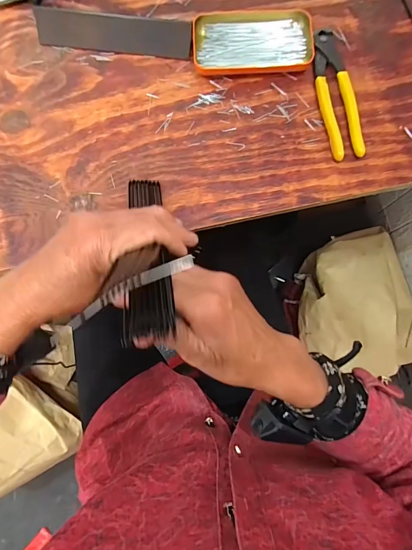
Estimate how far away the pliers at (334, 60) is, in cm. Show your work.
Edges: (328, 29), (356, 157)
True span parallel to the image plane ~ 15.8 cm
Span in the image = sqrt((356 - 328)**2 + (157 - 29)**2) = 131 px
Focal length ~ 340 px
Distance = focal length * true span / span in the image = 340 * 15.8 / 131 = 41.0 cm
